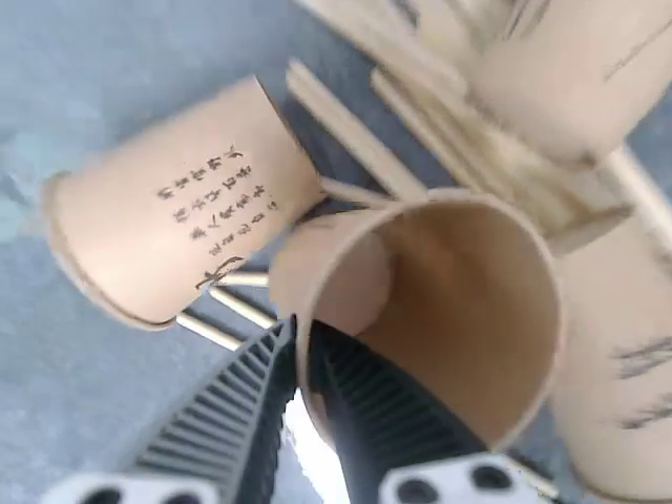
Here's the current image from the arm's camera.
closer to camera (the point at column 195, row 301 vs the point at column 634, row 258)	The point at column 634, row 258.
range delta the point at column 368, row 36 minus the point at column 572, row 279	44 mm.
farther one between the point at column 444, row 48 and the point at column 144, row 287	The point at column 444, row 48.
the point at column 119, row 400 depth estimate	248 mm.
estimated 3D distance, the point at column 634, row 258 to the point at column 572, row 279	20 mm.
